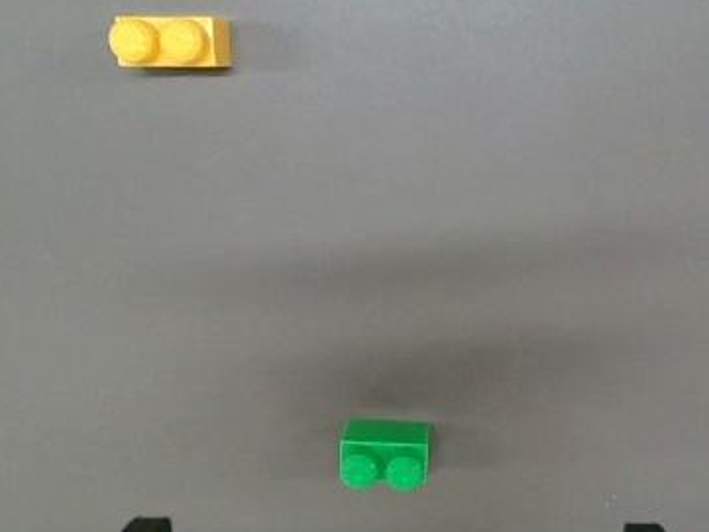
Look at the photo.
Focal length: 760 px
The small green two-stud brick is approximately 44 millimetres in width.
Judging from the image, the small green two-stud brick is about 64 millimetres long.
